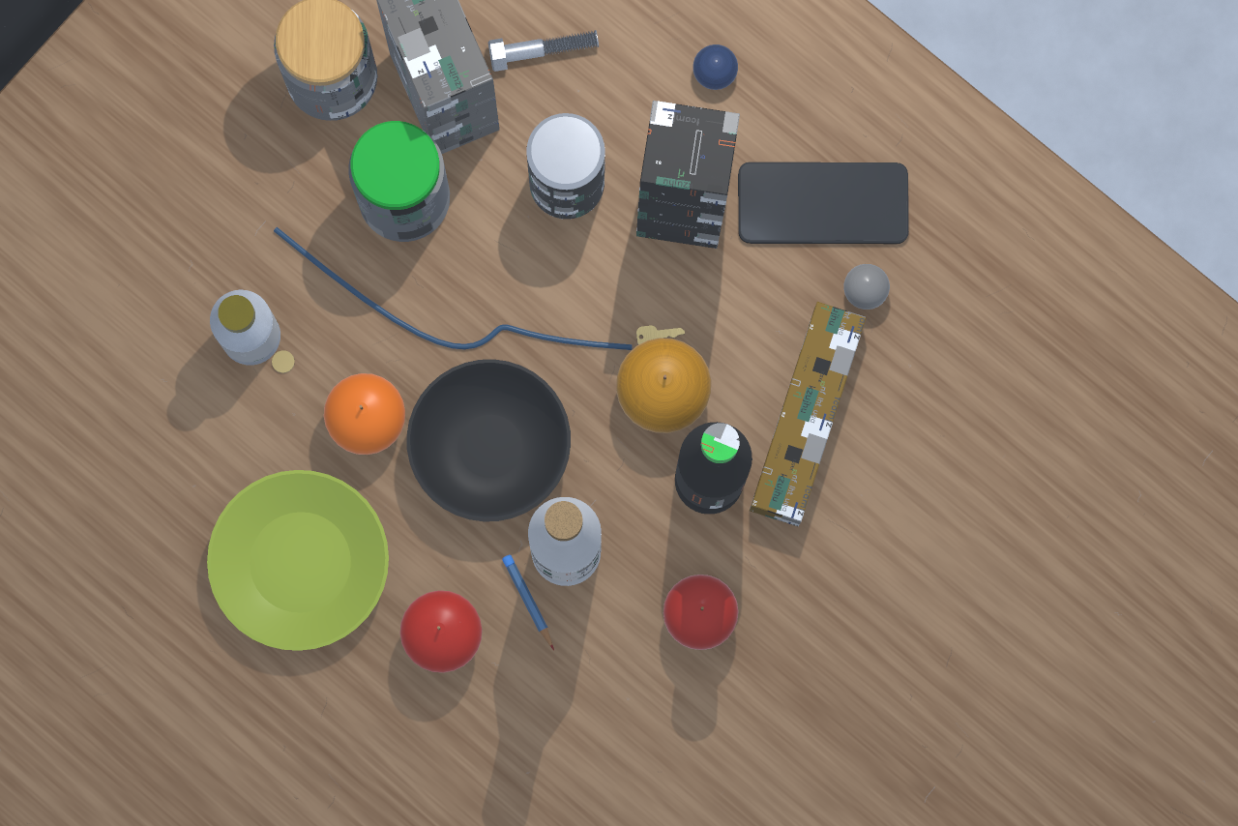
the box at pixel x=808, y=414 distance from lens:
2.52m
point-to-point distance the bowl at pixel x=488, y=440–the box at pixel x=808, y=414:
0.28m
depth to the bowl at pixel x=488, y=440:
2.55m
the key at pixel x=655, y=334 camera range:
2.57m
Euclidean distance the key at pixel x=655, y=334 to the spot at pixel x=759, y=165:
0.18m
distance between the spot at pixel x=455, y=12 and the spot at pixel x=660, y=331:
0.34m
